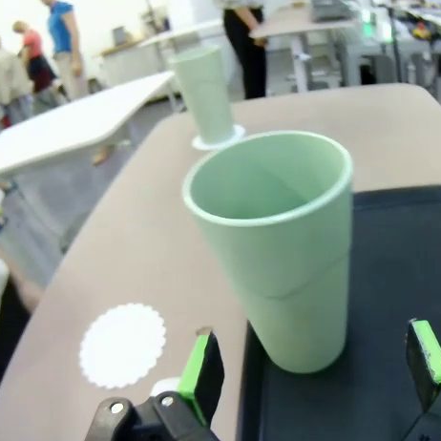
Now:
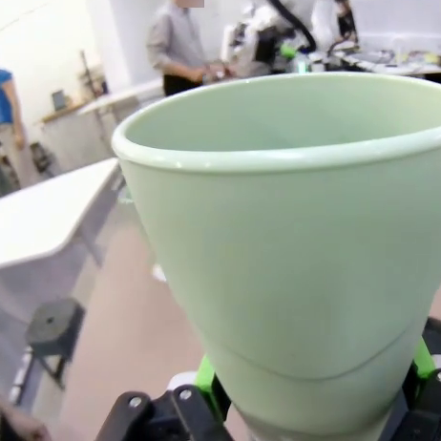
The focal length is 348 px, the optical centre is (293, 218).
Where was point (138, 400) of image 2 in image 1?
on the gripper
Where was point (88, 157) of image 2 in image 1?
hidden
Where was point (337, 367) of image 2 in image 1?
moved
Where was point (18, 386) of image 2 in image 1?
hidden
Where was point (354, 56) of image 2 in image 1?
[418, 9]
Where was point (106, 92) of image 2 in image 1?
[168, 28]
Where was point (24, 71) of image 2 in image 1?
[85, 7]
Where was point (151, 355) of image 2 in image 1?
[170, 204]
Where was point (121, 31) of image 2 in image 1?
out of view
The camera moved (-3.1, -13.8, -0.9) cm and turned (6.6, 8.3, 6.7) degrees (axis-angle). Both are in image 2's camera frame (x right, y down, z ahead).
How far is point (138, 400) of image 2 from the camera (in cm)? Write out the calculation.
In image 1: it moves with the camera, so can't triangulate
Estimated depth ≈ 8.7 cm
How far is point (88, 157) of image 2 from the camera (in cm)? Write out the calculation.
In image 1: hidden, so can't triangulate
Estimated depth ≈ 339.1 cm
